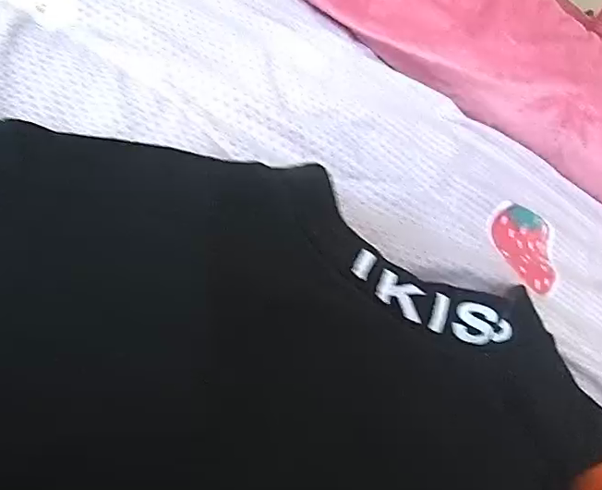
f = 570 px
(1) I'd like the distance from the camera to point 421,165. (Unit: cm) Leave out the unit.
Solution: 33.5
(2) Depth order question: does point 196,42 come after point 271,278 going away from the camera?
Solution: yes
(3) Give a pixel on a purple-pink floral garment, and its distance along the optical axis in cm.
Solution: no purple-pink floral garment visible
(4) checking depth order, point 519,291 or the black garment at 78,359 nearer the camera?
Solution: black garment at 78,359
